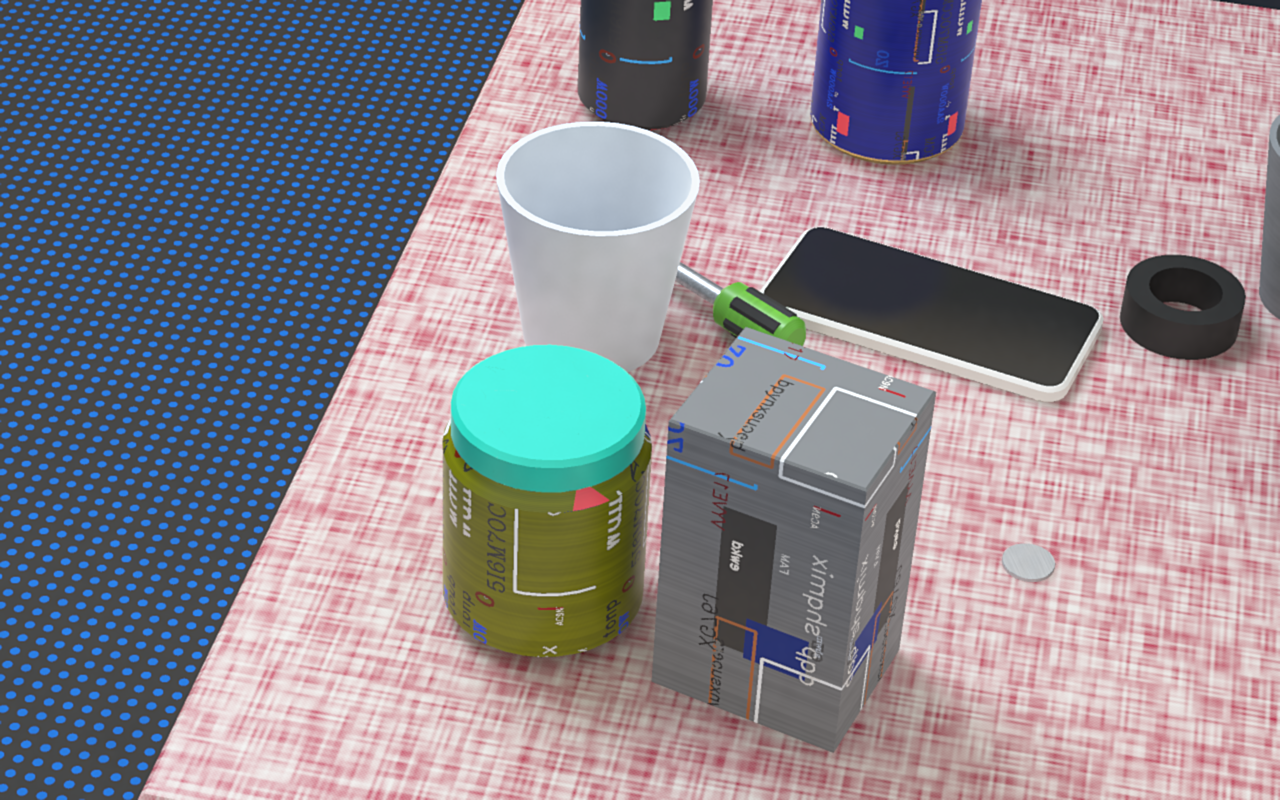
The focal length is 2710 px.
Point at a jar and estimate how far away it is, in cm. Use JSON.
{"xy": [545, 500], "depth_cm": 95.9}
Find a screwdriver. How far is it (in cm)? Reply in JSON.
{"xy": [744, 308], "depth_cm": 115.2}
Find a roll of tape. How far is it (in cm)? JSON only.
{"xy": [1178, 324], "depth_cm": 116.1}
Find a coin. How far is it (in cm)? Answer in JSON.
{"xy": [1028, 562], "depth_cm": 106.1}
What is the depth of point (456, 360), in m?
1.149
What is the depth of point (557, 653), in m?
1.002
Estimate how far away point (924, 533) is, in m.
1.075
